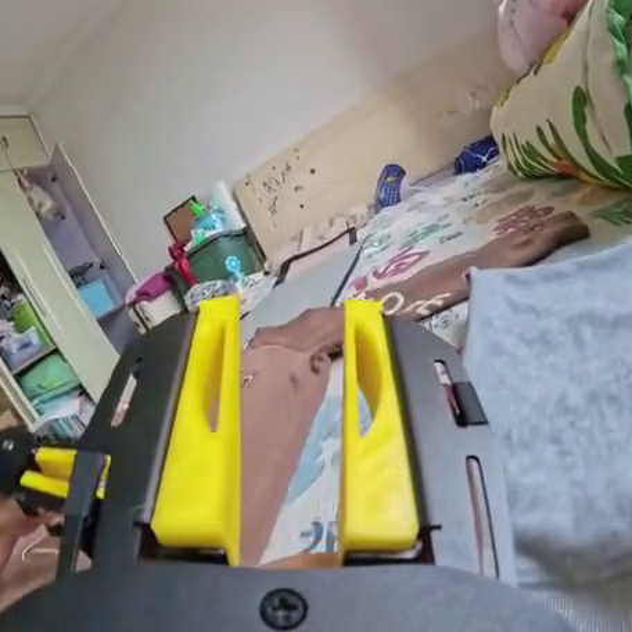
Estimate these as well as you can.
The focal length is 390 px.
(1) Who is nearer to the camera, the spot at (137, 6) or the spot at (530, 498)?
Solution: the spot at (530, 498)
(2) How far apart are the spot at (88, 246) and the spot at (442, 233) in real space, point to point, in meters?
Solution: ~4.36 meters
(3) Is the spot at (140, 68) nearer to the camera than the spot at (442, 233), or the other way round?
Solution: the spot at (442, 233)
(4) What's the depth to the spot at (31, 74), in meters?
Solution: ~3.27 meters
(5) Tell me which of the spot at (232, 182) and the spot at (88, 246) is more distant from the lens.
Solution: the spot at (88, 246)
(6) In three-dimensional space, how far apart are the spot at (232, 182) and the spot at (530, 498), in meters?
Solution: ~3.62 meters
